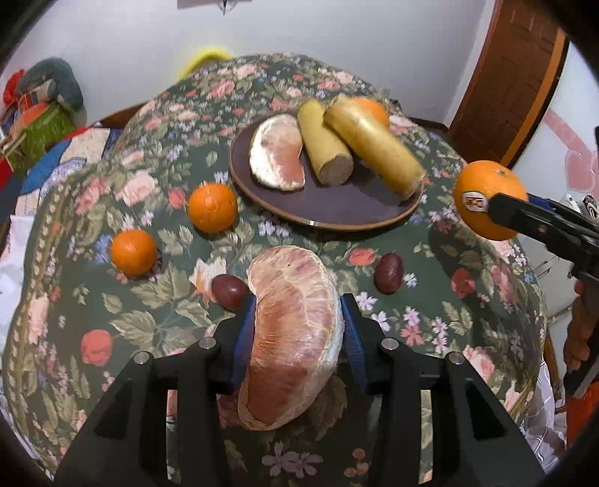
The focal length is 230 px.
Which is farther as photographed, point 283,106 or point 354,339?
point 283,106

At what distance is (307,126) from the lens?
209mm

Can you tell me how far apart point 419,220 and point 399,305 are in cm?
8.7

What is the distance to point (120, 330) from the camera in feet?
0.33

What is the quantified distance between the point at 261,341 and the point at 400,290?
0.10 meters

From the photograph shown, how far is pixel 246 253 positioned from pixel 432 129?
2.39 m

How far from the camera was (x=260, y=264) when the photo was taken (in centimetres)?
13.1

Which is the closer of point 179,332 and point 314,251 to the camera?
point 179,332

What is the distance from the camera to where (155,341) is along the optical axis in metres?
0.10

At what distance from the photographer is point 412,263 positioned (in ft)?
0.52

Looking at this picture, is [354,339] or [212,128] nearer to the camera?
[354,339]

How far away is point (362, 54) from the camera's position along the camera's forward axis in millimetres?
1142

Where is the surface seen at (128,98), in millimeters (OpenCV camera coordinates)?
(-1053, -875, 904)

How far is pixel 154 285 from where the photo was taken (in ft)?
0.42

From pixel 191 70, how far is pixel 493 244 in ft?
4.92

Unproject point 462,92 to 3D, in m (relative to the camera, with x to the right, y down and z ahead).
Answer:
(1.512, -1.392, 1.401)

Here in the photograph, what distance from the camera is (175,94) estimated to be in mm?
415

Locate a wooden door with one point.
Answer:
(516, 75)
